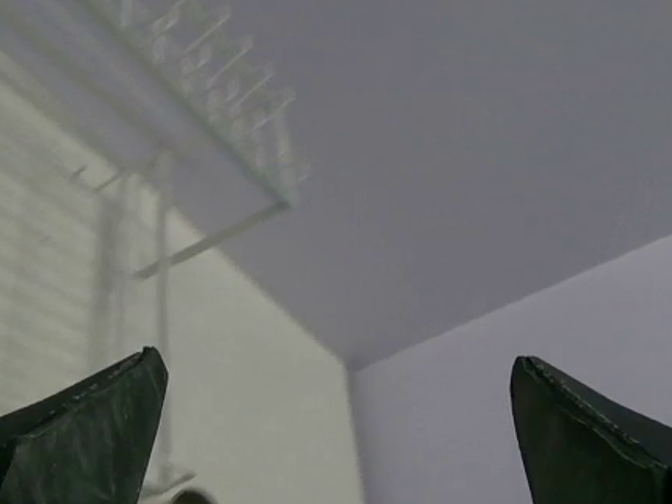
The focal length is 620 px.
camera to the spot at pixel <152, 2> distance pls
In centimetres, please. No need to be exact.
about 69 cm
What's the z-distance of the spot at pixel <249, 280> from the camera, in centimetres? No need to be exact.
about 100 cm
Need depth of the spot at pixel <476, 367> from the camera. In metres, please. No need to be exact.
about 1.09 m
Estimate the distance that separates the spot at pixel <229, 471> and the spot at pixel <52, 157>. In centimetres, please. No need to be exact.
about 42 cm
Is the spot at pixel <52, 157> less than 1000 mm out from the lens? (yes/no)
yes
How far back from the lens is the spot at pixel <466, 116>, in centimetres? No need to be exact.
about 83 cm
